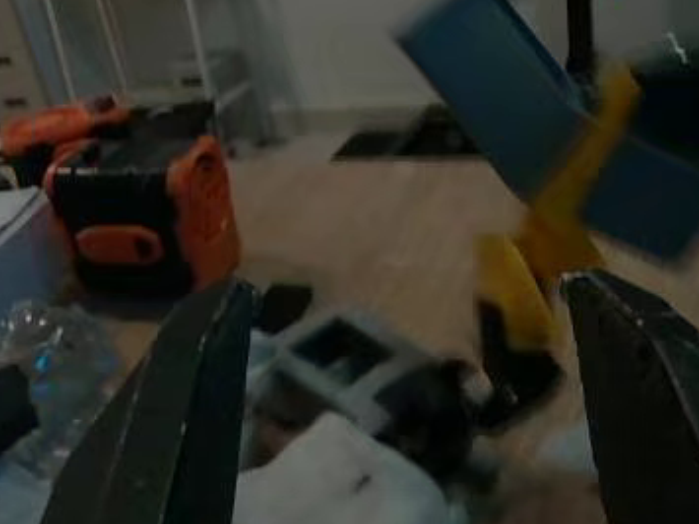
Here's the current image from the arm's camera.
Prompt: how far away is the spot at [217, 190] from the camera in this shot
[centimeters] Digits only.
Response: 44.4

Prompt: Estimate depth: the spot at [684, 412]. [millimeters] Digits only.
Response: 77

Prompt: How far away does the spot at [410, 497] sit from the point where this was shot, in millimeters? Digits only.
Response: 221

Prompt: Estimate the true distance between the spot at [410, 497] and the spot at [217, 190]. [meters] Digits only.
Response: 0.262

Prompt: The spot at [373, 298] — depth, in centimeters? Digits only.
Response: 41.2

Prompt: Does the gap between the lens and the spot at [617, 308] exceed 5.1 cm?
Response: yes

